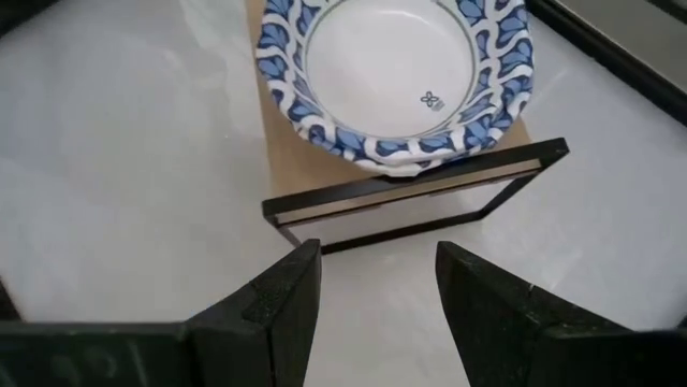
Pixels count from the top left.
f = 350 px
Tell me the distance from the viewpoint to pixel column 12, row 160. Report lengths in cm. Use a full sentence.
From the lens, pixel column 12, row 160 is about 46cm away.
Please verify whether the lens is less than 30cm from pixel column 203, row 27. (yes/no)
no
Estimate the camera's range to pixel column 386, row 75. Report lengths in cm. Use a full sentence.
From the viewpoint of this photo, pixel column 386, row 75 is 26cm away.
